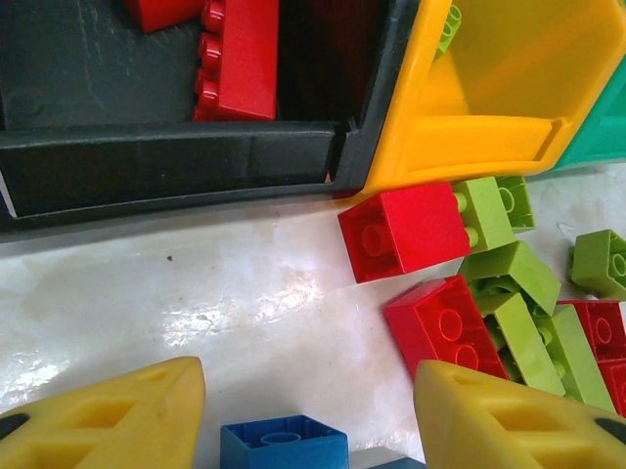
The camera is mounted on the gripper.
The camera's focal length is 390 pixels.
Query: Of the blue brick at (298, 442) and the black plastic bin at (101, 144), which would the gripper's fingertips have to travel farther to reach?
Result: the black plastic bin
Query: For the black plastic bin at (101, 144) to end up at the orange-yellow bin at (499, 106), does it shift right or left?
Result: right
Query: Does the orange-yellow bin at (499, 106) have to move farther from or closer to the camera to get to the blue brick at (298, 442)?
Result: closer
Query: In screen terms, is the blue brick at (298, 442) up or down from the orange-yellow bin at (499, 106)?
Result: down
